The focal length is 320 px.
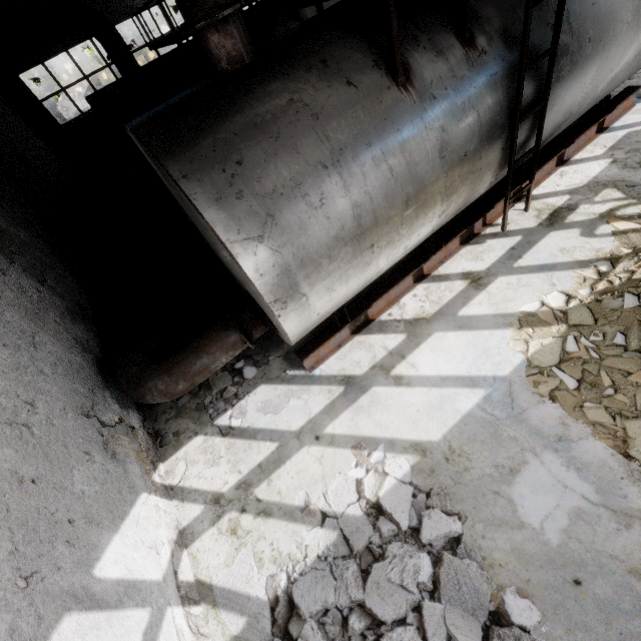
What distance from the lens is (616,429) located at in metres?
3.50

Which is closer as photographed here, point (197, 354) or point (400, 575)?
point (400, 575)

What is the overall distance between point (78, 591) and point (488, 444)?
4254 mm

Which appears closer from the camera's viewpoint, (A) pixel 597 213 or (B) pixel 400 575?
(B) pixel 400 575

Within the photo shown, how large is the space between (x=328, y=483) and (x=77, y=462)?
2.93 meters

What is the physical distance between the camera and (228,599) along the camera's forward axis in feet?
12.1

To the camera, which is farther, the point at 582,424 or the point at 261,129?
the point at 582,424

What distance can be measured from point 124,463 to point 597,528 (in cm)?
546

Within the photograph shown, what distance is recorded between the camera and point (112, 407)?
5.02 m

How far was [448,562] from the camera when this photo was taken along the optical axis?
10.8 ft

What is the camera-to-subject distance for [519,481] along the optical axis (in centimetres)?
351

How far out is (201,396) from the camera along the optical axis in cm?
575

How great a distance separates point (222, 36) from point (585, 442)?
19.4ft

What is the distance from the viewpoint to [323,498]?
4.04 metres

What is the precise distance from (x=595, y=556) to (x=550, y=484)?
2.08 feet

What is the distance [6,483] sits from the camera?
9.08 ft

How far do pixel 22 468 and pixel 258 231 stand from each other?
3155mm

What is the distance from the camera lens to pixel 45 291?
224 inches

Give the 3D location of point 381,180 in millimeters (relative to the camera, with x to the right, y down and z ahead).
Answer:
(700, -1614, 3703)

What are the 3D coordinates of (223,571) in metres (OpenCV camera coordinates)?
(-1.17, 3.05, 3.89)

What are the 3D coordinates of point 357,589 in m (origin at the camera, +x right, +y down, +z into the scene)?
(0.38, 2.79, 3.33)

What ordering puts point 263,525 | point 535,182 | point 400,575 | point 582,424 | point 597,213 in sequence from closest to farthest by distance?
point 400,575 → point 582,424 → point 263,525 → point 597,213 → point 535,182

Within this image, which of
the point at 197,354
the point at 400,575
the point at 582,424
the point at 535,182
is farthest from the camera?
the point at 535,182
